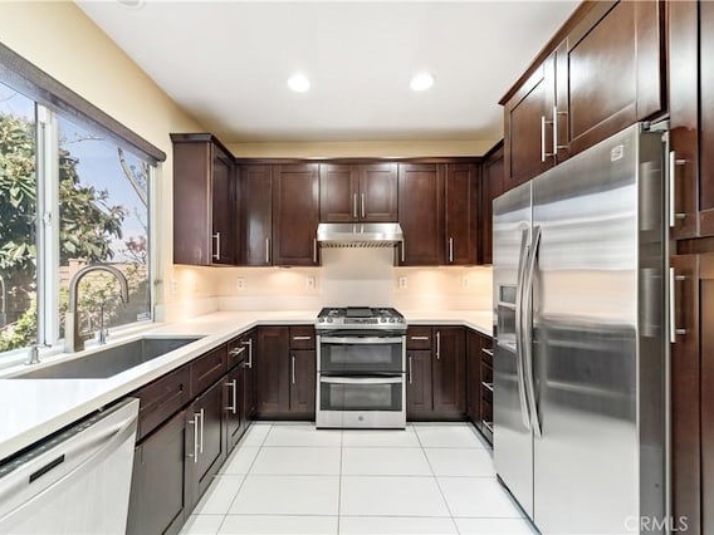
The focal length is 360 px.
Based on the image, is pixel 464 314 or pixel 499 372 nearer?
pixel 499 372

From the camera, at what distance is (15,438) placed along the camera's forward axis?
31.6 inches

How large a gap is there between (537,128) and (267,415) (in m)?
2.84

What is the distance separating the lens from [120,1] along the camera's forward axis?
5.70 ft

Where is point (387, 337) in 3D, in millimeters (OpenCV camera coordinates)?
(250, 576, 2984)

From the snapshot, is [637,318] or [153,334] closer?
[637,318]

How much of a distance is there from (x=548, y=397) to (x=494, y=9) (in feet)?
6.24

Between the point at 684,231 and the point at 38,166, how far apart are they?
8.37 ft

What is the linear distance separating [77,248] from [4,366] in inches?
28.0

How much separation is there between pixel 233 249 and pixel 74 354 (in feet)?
5.88

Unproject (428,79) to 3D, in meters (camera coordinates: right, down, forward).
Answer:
(0.48, -1.27, 2.45)

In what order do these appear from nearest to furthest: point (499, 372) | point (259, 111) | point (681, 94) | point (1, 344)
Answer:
point (681, 94) → point (1, 344) → point (499, 372) → point (259, 111)

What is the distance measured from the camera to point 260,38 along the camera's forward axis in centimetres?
203

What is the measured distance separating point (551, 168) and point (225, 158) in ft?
8.48

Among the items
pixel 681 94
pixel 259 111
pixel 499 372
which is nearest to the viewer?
pixel 681 94

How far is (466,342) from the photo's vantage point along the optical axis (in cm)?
303

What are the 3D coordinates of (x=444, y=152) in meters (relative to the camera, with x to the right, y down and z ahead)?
(0.89, -1.18, 3.72)

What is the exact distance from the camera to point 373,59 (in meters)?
2.24

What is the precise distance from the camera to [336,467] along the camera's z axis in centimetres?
235

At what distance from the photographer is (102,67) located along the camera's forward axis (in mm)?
1978

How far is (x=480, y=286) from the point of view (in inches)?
146

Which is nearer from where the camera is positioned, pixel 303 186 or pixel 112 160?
pixel 112 160

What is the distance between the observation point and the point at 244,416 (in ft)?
8.98
